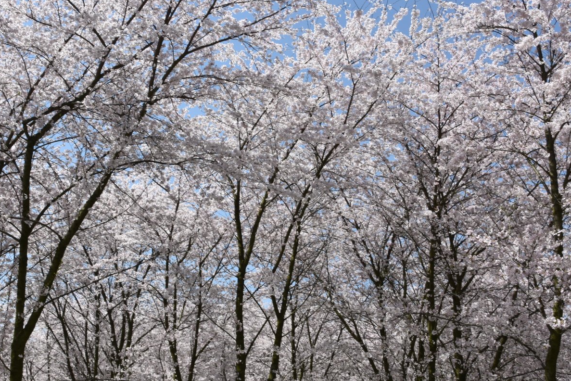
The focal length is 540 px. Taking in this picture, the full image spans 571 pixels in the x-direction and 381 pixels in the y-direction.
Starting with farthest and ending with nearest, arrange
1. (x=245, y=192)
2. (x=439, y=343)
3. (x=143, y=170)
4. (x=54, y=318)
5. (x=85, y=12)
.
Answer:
1. (x=54, y=318)
2. (x=245, y=192)
3. (x=439, y=343)
4. (x=143, y=170)
5. (x=85, y=12)

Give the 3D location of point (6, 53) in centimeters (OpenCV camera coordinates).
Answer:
(-404, -200, 748)

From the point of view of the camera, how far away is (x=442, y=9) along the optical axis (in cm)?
986

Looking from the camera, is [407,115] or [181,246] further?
[181,246]

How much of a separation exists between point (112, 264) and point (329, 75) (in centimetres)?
644

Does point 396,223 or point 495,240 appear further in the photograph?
point 396,223

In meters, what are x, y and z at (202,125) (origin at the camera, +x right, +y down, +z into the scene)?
(-1.82, -1.42, 11.75)

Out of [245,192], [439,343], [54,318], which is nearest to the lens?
[439,343]

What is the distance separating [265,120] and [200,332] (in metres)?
8.02

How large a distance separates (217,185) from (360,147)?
2.95 metres

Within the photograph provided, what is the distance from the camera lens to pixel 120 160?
6.54 metres

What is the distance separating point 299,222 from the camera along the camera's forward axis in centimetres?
952

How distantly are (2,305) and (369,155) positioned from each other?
9.60m

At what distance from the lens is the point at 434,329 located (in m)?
9.90

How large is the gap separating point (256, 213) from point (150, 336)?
897cm

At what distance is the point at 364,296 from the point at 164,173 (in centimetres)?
562

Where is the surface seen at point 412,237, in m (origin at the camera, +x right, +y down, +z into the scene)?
(2.24, 0.86, 10.06)

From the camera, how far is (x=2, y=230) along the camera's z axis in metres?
6.69

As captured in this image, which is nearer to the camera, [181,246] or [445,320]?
[445,320]

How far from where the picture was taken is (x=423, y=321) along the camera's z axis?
33.1 ft

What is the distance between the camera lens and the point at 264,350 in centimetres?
1624

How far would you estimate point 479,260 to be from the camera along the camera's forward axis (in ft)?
30.1

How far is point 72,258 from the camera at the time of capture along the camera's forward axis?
525 inches
